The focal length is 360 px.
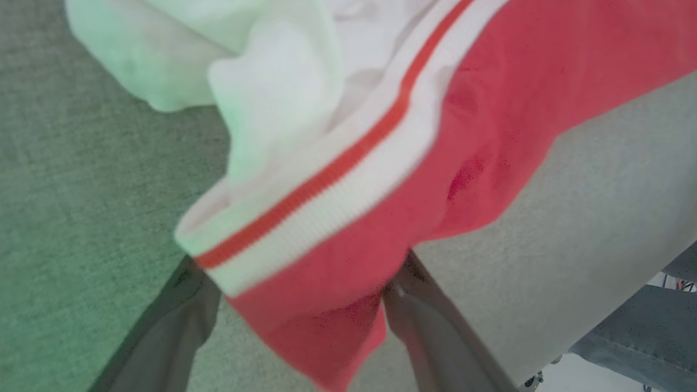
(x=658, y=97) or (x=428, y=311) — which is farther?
(x=658, y=97)

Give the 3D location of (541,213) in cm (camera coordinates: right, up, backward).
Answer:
(10.2, -0.9, -20.3)

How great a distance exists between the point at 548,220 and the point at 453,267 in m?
0.07

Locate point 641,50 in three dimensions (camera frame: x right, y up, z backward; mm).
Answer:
(159, 79, -208)

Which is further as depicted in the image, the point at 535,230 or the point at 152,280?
the point at 535,230

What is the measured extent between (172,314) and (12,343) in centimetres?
5.2

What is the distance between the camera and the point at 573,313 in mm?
258

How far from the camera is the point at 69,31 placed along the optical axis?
77 millimetres

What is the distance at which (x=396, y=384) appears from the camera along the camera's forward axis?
167 millimetres

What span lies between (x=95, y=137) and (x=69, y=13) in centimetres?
2.9

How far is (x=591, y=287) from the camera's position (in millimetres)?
264

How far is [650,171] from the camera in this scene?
27.6cm

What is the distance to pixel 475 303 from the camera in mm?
187

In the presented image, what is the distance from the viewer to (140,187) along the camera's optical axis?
0.09 m

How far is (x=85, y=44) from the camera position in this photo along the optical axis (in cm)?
7.8

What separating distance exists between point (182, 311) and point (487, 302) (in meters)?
0.16

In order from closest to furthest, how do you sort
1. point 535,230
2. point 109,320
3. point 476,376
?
point 476,376, point 109,320, point 535,230

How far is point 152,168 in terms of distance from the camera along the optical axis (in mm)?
91

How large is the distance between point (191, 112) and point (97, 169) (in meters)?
0.03

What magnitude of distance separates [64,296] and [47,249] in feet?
0.04

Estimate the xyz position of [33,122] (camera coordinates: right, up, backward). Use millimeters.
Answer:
(-74, 17, -76)

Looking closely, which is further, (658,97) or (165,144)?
(658,97)

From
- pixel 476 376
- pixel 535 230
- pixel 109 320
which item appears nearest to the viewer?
pixel 476 376
